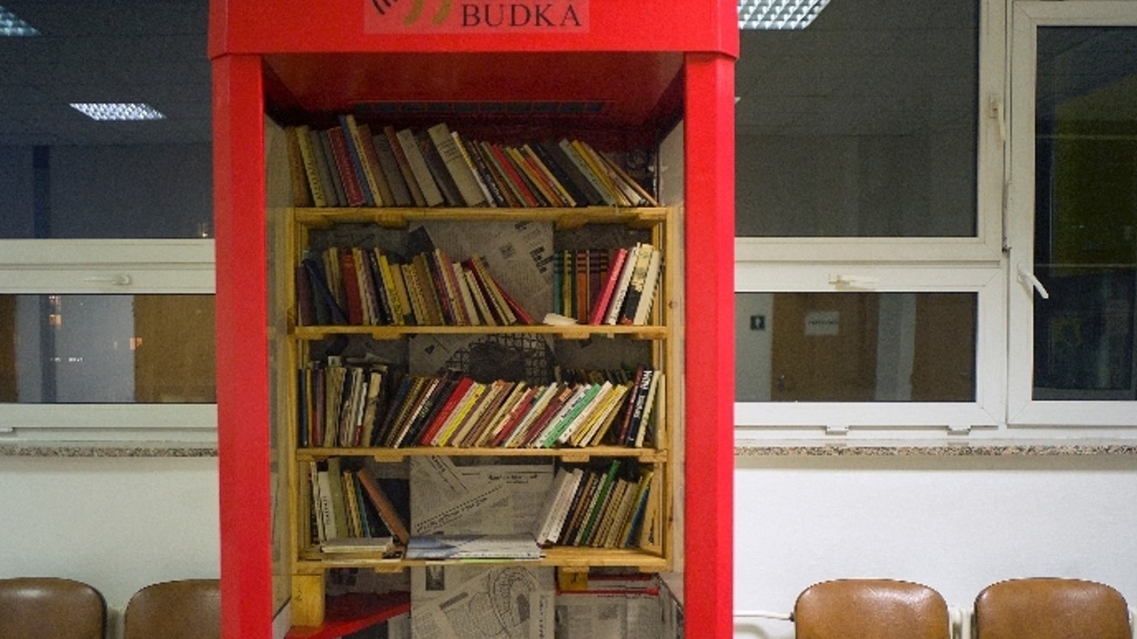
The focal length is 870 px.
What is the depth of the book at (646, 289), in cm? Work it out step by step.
Endpoints: (659, 251), (638, 325)
Physical size ≈ 22.3 cm
Apparent size = √((659 - 638)² + (325 - 251)²) = 77 px
Distance from the camera = focal length · physical size / apparent size = 870 · 22.3 / 77 = 252.0 cm
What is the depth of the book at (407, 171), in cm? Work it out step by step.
Endpoints: (385, 127), (420, 206)
Physical size ≈ 25.6 cm
Apparent size = √((420 - 385)² + (206 - 127)²) = 86 px
Distance from the camera = focal length · physical size / apparent size = 870 · 25.6 / 86 = 259.0 cm
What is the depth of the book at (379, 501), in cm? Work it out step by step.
Endpoints: (358, 467), (408, 543)
Physical size ≈ 27.6 cm
Apparent size = √((408 - 358)² + (543 - 467)²) = 91 px
Distance from the camera = focal length · physical size / apparent size = 870 · 27.6 / 91 = 263.9 cm
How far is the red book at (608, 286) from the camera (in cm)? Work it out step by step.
Endpoints: (626, 248), (595, 324)
Physical size ≈ 23.8 cm
Apparent size = √((626 - 595)² + (324 - 248)²) = 82 px
Distance from the camera = focal length · physical size / apparent size = 870 · 23.8 / 82 = 252.5 cm
